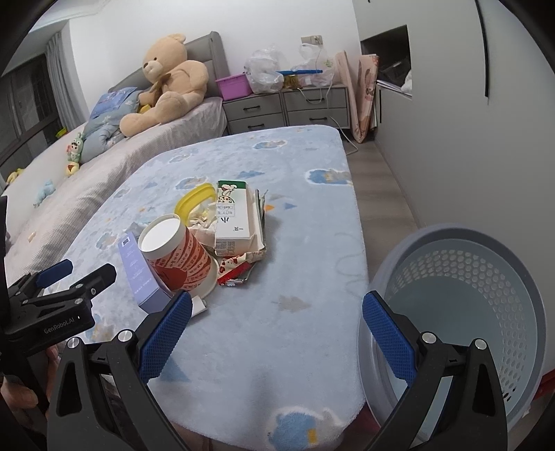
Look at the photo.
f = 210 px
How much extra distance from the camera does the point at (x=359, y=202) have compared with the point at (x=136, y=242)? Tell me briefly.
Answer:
75.3cm behind.
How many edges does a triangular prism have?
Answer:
Nine edges
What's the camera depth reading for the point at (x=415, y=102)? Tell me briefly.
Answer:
Roughly 63.3cm.
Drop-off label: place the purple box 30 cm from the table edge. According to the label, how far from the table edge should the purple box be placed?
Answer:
The purple box should be placed 30 cm from the table edge.
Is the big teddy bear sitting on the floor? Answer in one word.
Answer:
No
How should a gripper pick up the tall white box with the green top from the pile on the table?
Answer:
Grip it gently by its sides and lift slowly so the box isn't crushed and the items around it don't topple.
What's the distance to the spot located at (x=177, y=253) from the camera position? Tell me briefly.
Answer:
About 18.2cm.
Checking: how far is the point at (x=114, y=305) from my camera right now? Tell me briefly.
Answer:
The point at (x=114, y=305) sits about 22.5cm away.
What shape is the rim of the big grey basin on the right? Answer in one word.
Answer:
Round
